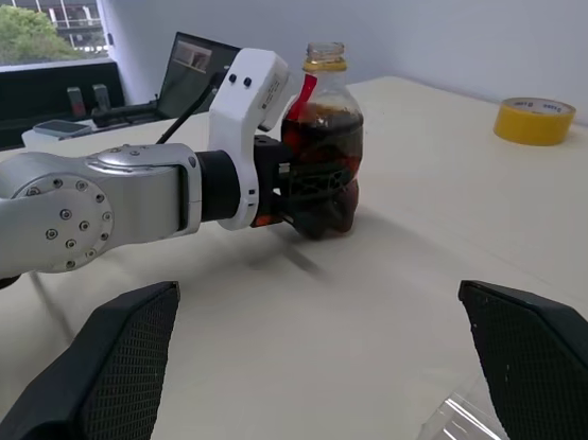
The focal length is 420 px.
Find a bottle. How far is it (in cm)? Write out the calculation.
Location: (323, 121)
Edge pixels: (322, 44), (322, 235)
Span in the image = 235 - 44 = 191 px
Physical span ~ 15.4 cm
Distance from the camera = focal length * physical span / span in the image = 420 * 15.4 / 191 = 33.9 cm
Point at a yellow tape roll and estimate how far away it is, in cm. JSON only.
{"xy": [529, 121], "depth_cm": 54.7}
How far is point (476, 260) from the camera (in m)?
0.35
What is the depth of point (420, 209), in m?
0.42
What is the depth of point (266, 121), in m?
0.28
